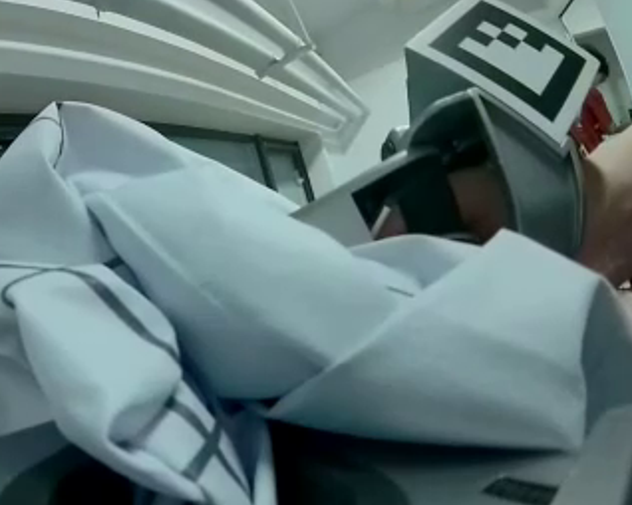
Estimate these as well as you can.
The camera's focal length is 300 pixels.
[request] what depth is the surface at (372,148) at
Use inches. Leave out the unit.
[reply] 160.7
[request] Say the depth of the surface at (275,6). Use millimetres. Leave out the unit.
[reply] 2788
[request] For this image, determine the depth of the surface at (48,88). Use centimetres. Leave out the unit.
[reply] 71.9
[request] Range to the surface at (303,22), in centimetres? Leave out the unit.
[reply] 333.9
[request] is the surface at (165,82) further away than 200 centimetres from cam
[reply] Nope.
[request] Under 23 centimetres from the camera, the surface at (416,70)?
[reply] Yep.
